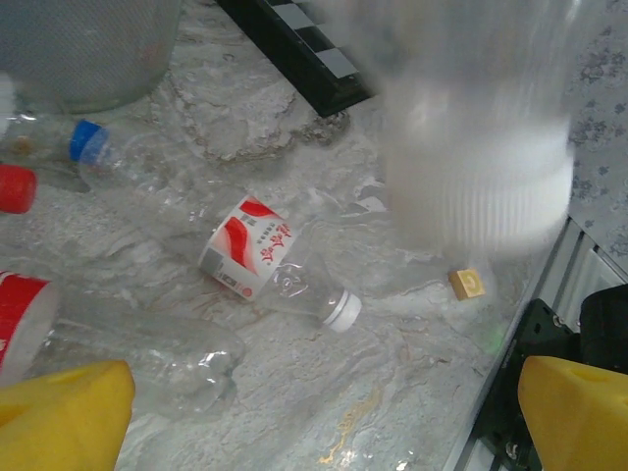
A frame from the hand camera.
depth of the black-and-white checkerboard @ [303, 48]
43.6 centimetres
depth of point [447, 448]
32.2 centimetres
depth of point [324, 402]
29.6 centimetres
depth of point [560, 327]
44.8 centimetres
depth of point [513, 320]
43.2 centimetres
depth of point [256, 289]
27.0 centimetres
